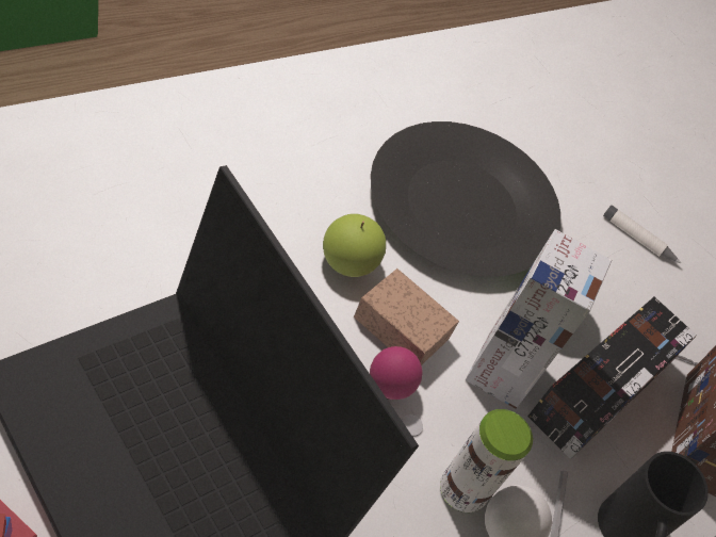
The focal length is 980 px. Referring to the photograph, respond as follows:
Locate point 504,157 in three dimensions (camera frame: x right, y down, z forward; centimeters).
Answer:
(19.6, -14.9, 130.4)

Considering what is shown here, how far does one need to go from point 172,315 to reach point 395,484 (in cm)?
29.4

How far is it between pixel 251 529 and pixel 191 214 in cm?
38.9

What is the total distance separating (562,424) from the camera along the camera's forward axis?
105.1cm

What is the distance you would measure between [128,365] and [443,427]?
1.110 feet

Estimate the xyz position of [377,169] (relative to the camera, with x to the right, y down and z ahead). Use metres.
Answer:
(0.025, -0.124, 1.228)

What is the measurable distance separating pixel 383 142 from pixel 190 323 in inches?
15.43

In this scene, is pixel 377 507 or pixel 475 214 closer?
pixel 377 507

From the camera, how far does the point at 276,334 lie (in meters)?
0.918

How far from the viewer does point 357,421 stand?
2.780 feet

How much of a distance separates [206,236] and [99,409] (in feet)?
0.653

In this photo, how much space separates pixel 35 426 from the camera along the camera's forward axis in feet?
3.084

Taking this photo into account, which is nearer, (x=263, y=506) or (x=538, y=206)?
(x=263, y=506)

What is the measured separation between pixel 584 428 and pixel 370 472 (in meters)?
0.287

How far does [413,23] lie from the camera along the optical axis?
8.453 feet

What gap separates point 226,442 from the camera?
3.199 ft

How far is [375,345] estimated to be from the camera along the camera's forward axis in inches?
43.21

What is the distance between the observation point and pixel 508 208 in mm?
1265

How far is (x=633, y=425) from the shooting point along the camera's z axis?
3.658ft

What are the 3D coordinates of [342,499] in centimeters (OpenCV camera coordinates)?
(-1.4, 21.2, 89.9)
